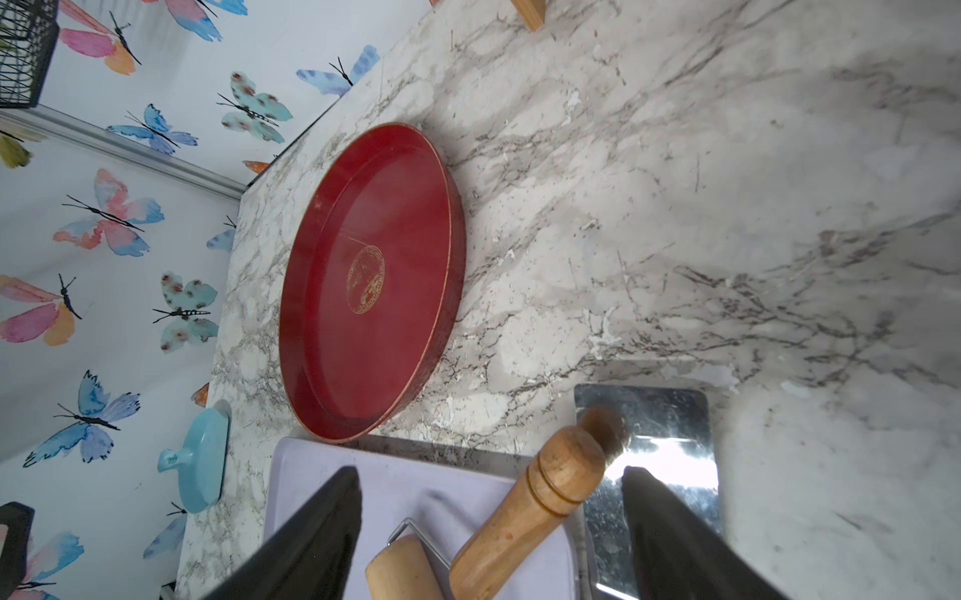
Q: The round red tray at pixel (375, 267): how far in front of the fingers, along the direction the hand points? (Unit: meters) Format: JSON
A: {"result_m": 0.26}
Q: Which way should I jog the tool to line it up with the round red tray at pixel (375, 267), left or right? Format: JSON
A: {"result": "left"}
